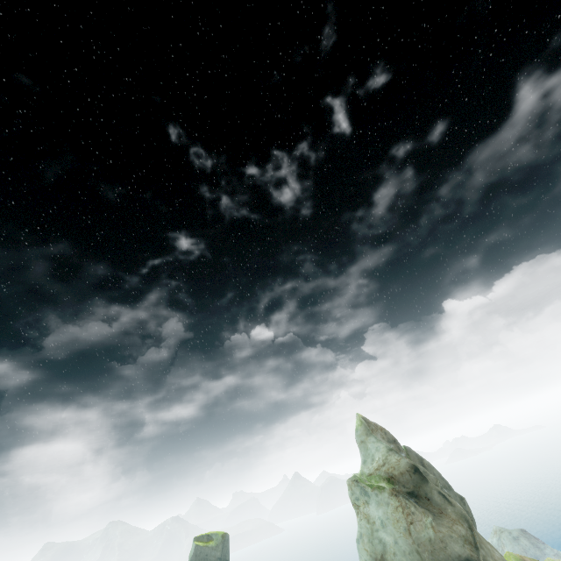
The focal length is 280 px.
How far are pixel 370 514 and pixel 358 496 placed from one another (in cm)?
201

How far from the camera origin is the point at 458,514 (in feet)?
98.1

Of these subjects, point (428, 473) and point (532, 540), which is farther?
point (532, 540)

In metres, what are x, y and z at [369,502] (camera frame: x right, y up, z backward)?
(10.34, -25.82, -32.59)

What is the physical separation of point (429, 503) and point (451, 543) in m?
3.67

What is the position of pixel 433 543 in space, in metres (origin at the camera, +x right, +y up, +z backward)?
(15.28, -26.31, -28.02)

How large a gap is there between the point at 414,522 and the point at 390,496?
295 cm

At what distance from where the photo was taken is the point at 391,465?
33.9 m

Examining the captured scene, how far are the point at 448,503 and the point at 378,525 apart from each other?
8061mm

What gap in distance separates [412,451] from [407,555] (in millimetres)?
18673

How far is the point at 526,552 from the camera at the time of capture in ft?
178

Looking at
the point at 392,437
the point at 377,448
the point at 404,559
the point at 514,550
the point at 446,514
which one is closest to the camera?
the point at 404,559

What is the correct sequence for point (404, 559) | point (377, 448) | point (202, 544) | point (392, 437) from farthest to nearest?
1. point (202, 544)
2. point (392, 437)
3. point (377, 448)
4. point (404, 559)

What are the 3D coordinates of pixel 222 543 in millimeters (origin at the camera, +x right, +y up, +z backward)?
(-10553, -47687, -50781)

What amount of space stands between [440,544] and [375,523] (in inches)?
248

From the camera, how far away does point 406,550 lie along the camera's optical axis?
93.1 feet

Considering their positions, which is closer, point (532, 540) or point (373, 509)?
point (373, 509)

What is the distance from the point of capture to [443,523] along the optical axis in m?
29.1

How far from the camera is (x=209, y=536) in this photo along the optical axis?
5222 centimetres

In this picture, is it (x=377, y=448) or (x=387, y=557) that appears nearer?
(x=387, y=557)

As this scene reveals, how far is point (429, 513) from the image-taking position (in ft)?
98.3

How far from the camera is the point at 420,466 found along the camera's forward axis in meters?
37.5

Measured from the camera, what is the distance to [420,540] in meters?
28.5
